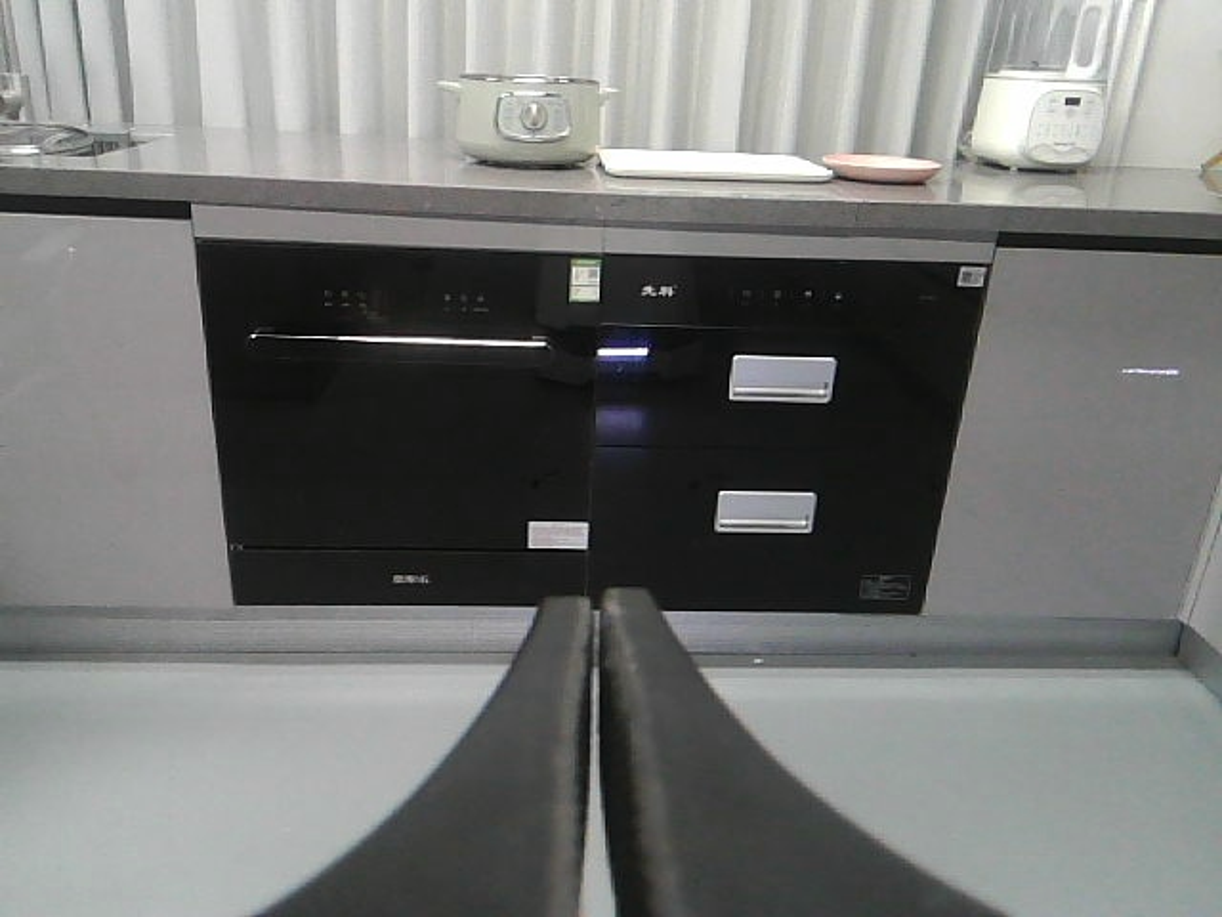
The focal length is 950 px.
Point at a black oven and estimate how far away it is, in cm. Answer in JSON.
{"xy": [390, 442], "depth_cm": 146.9}
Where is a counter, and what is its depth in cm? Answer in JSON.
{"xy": [115, 182], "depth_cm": 130.9}
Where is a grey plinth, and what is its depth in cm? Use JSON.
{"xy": [191, 631], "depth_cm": 159.1}
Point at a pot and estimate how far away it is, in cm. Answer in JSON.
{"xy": [529, 117], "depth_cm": 157.4}
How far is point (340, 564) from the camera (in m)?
1.552
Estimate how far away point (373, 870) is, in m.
0.064
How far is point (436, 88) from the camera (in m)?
1.952
